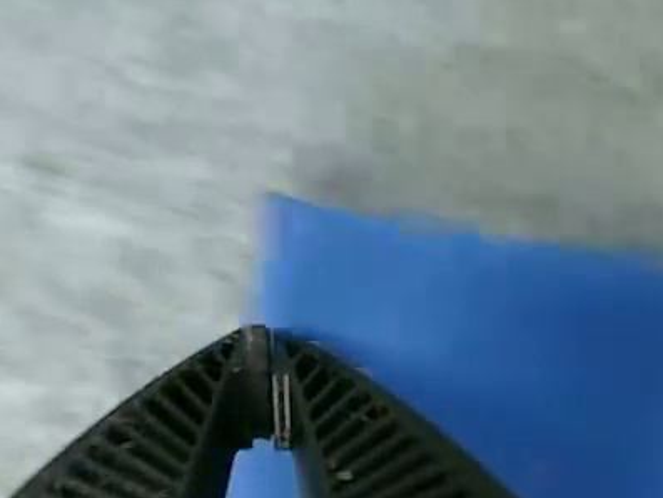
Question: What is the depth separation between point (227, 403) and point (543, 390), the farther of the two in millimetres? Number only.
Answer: 22

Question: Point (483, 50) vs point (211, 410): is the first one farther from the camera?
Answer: Yes.

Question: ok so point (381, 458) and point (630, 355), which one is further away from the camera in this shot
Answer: point (630, 355)

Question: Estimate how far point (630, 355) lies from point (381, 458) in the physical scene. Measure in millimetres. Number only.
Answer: 61

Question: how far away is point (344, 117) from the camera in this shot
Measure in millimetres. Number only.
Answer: 138

